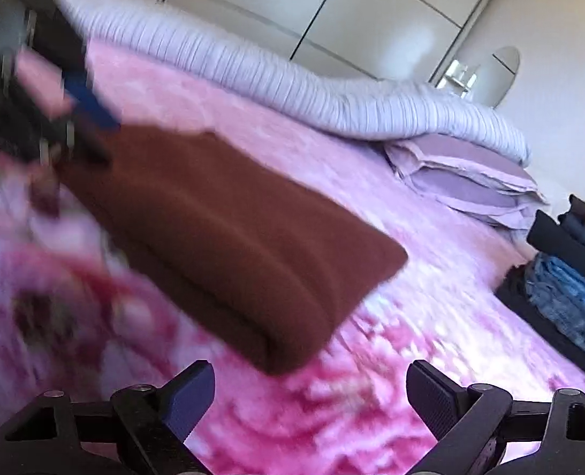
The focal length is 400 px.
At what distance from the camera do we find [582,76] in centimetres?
116.8

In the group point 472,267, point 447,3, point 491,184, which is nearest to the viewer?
point 472,267

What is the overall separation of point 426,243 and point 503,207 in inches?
21.55

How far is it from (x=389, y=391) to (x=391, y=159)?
0.866 metres

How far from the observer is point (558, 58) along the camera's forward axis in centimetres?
131.2

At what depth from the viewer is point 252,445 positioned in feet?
0.544

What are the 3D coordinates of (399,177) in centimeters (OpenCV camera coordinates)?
(26.5, -15.2, 96.8)

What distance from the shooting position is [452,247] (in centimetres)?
65.0

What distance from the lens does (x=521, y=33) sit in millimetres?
1573

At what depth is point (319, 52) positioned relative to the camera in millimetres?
2056

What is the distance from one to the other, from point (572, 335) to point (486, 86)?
5.537 feet

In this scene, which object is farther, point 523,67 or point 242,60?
point 523,67

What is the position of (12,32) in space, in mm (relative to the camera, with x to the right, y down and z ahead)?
(-164, -123, 167)

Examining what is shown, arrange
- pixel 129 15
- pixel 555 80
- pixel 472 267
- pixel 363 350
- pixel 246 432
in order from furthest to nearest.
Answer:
1. pixel 555 80
2. pixel 129 15
3. pixel 472 267
4. pixel 363 350
5. pixel 246 432

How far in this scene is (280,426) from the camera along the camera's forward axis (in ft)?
0.600

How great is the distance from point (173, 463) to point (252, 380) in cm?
14.1

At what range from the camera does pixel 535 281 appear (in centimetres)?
48.9

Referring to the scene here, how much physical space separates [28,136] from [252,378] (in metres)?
0.185

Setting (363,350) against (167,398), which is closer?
(167,398)

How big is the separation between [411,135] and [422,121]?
0.152 ft

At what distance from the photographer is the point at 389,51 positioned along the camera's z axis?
2063 mm

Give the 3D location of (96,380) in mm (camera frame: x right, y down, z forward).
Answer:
(-88, 61, 152)

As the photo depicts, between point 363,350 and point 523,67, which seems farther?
point 523,67
